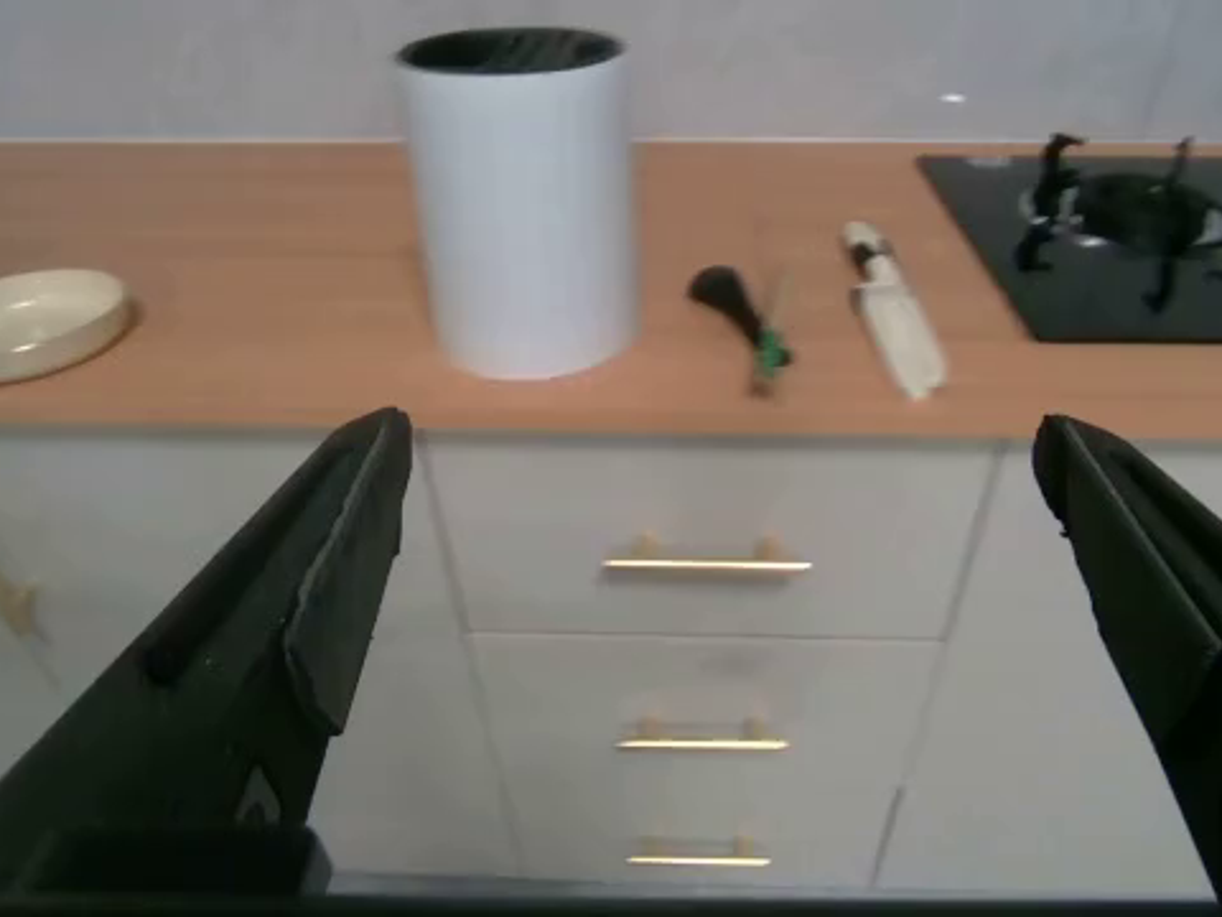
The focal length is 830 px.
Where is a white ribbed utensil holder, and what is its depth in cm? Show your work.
Position in the image: (520, 194)
Endpoints: (417, 211), (633, 194)
Apparent size = √((633 - 417)² + (211 - 194)²) = 217 px
Physical size ≈ 13.2 cm
Depth = focal length · physical size / apparent size = 830 · 13.2 / 217 = 50.5 cm
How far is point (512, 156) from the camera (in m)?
0.46
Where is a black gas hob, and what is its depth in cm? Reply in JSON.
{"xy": [1207, 230], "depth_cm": 71.8}
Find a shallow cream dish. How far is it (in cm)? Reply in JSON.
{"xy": [11, 322], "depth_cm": 61.3}
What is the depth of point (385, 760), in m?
0.81
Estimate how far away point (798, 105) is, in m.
0.95
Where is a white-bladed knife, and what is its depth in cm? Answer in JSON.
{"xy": [892, 309], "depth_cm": 60.2}
